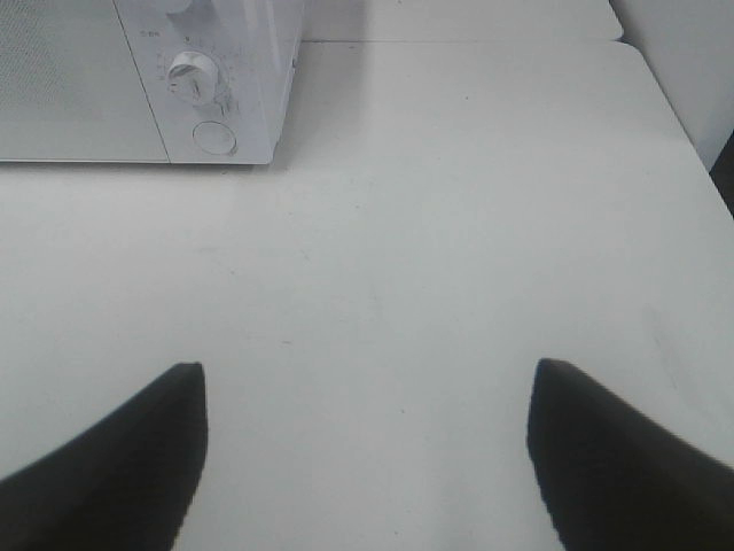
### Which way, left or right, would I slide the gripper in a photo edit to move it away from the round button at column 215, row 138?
right

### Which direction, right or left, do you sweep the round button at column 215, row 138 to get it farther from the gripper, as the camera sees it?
left

